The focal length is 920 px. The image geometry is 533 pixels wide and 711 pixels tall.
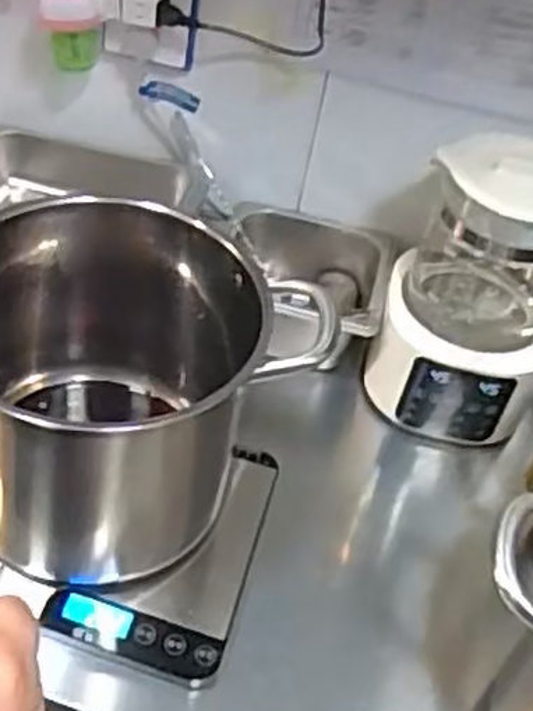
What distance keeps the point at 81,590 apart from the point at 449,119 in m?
0.504

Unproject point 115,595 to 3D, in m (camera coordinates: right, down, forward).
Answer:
(-0.119, 0.186, 0.707)

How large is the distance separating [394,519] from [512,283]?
23.4 centimetres

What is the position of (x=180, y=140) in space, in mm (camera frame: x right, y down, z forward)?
(-87, -213, 892)

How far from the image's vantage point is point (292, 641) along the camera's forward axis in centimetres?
74.7

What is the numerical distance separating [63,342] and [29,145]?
236 millimetres

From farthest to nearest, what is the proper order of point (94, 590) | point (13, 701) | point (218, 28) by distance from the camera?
point (218, 28) → point (94, 590) → point (13, 701)

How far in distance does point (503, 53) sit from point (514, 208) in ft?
0.422

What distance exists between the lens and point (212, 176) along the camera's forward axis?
0.892 metres

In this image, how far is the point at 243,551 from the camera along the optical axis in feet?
2.526

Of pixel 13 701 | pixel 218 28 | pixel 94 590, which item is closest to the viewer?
pixel 13 701

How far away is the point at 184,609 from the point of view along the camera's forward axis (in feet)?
2.367

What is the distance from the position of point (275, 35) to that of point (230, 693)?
0.531 m

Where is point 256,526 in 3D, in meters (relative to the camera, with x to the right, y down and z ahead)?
(-0.012, 0.144, 0.784)

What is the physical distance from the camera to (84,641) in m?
0.677

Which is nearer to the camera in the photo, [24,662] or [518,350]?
[24,662]

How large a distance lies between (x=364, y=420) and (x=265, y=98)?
12.52 inches

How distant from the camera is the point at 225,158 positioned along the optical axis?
899 mm

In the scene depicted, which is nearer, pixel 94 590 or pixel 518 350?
pixel 94 590

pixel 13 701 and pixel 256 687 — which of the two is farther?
pixel 256 687

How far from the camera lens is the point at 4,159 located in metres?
0.924

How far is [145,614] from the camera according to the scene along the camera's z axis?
0.705 metres

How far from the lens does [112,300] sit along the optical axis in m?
0.820
